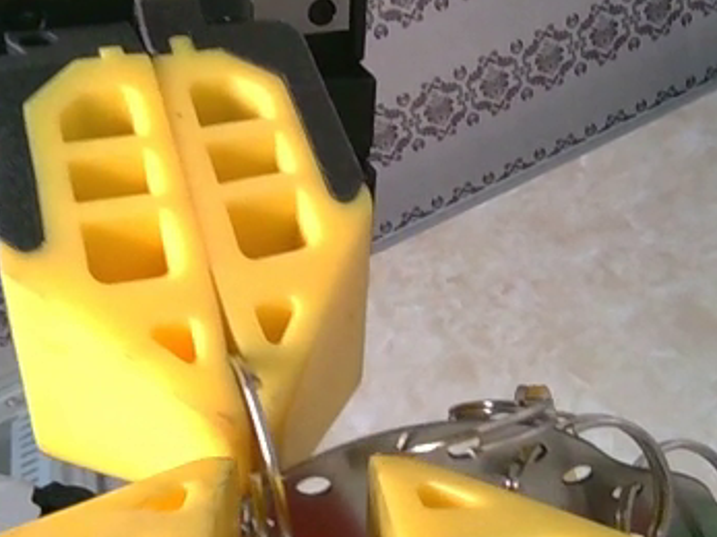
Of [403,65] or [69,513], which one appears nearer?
[69,513]

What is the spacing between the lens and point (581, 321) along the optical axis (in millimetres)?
658

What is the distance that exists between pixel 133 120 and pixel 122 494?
2.19 inches

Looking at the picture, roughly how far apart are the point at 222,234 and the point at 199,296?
0.010 metres

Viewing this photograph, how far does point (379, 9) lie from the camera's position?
700mm

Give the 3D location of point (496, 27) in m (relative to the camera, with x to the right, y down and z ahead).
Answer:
(0.129, -0.225, 0.752)

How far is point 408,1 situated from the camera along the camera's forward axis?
0.705 metres

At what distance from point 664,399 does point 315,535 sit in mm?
542

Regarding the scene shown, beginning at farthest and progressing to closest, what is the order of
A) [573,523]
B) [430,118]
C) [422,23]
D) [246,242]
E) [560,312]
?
[430,118] → [422,23] → [560,312] → [246,242] → [573,523]

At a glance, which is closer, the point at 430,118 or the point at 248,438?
the point at 248,438

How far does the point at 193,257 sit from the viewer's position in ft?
0.335

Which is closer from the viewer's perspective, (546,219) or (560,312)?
(560,312)

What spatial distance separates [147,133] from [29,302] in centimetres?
3.0

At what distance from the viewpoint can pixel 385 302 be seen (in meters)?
0.732

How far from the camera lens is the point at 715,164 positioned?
0.729 metres

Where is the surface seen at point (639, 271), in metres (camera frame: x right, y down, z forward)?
(0.225, 0.001, 0.675)

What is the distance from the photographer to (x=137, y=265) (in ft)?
0.354

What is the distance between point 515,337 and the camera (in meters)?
0.665

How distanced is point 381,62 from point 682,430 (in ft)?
1.279

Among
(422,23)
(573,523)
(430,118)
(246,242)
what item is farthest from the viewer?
(430,118)

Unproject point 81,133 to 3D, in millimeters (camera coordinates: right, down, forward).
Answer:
(-41, -20, 115)

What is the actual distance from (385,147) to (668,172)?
25.8 cm

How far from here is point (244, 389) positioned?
0.094m
